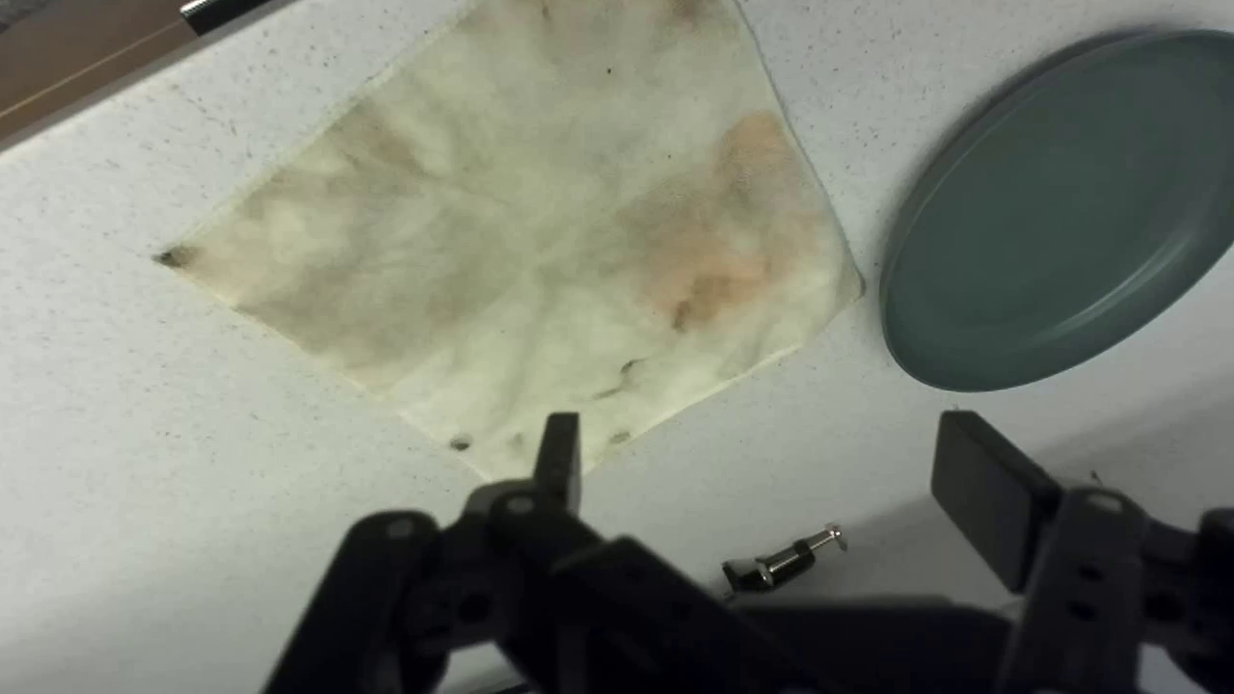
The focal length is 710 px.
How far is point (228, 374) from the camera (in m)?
0.401
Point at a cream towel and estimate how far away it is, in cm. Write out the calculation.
Location: (558, 221)
Opposite edges: (362, 387), (767, 73)
Size in the image = sqrt((767 - 362)**2 + (387 - 73)**2) = 512 px
Real size ~ 28.8 cm
Depth = focal length * real size / size in the image = 710 * 28.8 / 512 = 39.9 cm
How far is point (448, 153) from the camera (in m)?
0.341
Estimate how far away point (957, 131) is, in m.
0.398
